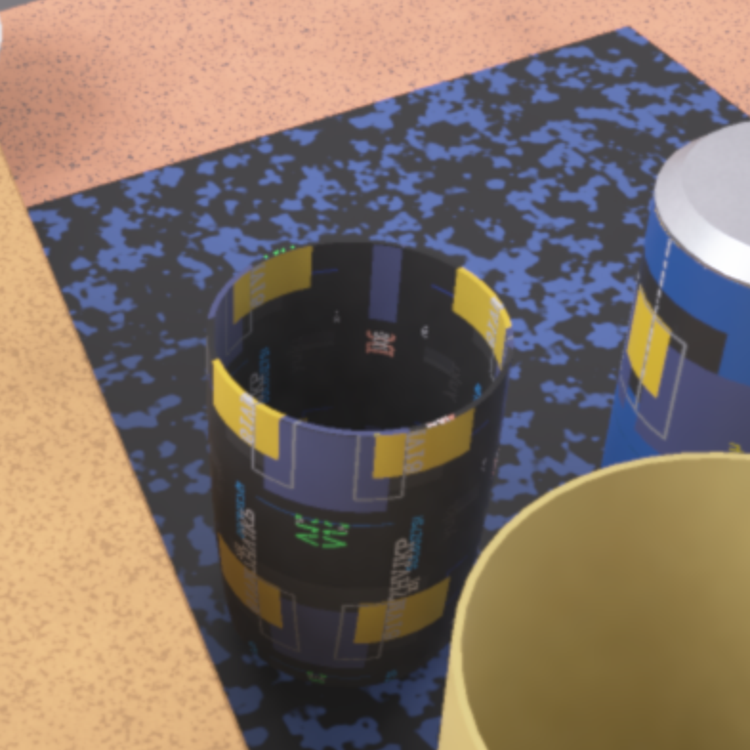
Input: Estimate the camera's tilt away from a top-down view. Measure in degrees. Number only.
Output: 49
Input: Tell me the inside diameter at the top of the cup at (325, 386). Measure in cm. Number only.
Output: 6.1
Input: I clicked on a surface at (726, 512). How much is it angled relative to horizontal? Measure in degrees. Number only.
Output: 90
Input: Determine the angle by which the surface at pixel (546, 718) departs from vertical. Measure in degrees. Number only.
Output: 0
